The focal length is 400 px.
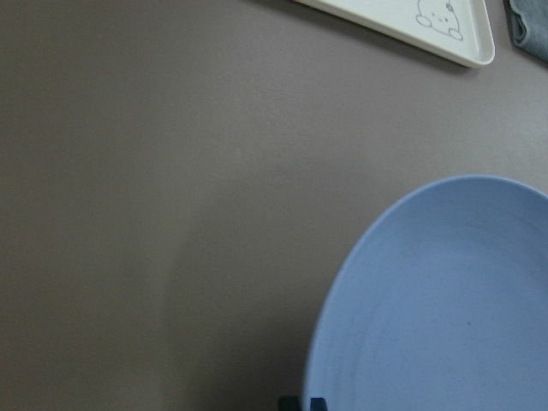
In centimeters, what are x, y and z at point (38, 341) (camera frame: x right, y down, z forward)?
(-10.6, 6.0, 17.8)

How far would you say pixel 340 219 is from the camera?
268 millimetres

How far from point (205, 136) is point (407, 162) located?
0.528 ft

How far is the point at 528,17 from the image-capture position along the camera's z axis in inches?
17.50

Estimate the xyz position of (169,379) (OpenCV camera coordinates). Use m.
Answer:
(-0.051, 0.084, 0.195)

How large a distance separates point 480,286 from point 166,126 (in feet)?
0.66

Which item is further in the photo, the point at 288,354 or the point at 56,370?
the point at 288,354

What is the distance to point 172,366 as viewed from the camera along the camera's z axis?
0.649 feet

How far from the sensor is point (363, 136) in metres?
0.30

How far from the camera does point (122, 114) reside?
0.743 ft

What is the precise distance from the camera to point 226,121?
25.4 cm

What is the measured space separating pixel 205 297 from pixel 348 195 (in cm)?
12.3

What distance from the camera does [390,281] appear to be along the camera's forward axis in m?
0.20

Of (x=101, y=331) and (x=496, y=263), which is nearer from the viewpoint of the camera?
(x=101, y=331)

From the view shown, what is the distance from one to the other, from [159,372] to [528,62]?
1.581ft

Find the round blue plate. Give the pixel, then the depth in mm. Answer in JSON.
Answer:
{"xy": [445, 300], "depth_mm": 215}

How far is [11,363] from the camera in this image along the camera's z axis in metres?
0.17
